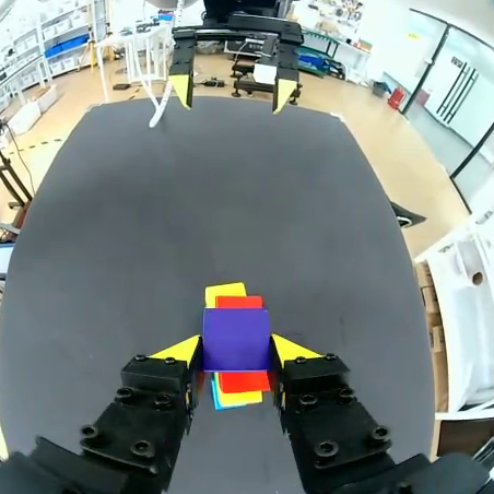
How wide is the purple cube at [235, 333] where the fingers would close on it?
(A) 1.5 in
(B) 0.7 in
A
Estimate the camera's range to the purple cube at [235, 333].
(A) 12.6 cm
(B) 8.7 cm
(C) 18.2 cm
A
